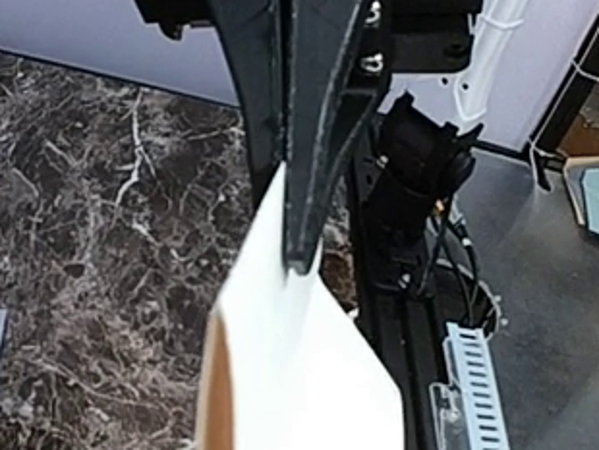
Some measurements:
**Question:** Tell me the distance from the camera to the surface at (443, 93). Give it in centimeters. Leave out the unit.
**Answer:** 54.4

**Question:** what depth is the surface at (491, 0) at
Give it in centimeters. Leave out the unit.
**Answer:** 48.5

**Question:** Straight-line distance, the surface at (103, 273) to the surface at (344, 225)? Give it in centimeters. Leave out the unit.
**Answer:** 24.8

